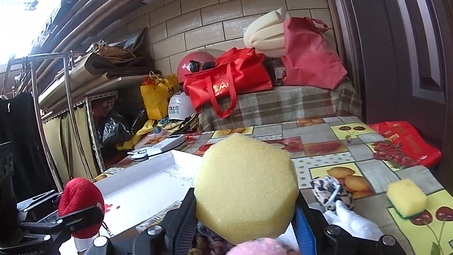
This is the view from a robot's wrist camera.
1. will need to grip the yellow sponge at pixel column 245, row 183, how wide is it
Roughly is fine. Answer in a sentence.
The real-world width of the yellow sponge at pixel column 245, row 183 is close to 6 centimetres.
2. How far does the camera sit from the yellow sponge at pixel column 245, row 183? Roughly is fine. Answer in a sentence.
The range from the camera to the yellow sponge at pixel column 245, row 183 is 10 centimetres.
